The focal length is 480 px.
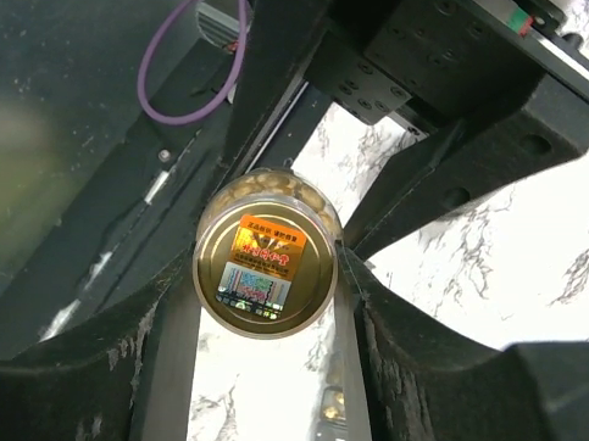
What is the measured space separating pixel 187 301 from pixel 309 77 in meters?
0.118

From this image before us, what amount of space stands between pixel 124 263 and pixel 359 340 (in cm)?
39.2

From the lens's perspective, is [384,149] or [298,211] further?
[384,149]

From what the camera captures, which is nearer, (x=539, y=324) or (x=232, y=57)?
(x=539, y=324)

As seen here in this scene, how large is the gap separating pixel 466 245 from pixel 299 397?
8.56 inches

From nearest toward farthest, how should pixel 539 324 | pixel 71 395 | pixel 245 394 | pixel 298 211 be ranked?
pixel 71 395
pixel 298 211
pixel 245 394
pixel 539 324

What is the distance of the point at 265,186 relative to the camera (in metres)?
0.146

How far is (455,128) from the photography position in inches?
5.90

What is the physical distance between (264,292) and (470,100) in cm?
8.6

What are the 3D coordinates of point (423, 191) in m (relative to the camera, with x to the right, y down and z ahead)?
(0.042, -0.009, 0.155)

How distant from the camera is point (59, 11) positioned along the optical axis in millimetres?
509

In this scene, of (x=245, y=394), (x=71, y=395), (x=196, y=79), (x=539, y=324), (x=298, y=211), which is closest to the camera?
(x=71, y=395)

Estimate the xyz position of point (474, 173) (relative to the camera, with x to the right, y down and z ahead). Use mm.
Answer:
(54, -14, 143)

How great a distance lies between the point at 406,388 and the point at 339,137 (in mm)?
452

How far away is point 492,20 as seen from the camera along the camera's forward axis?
4.59 inches

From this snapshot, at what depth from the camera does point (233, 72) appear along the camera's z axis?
1.615 feet

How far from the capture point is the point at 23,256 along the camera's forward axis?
44.1 centimetres

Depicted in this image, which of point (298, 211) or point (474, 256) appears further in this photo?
point (474, 256)

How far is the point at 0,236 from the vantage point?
44.4 cm

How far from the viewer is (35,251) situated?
1.452 ft

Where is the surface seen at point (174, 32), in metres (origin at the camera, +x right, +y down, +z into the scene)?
(-0.131, -0.206, 0.511)

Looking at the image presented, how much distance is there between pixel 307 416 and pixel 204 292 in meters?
0.331

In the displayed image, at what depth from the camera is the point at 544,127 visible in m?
0.118
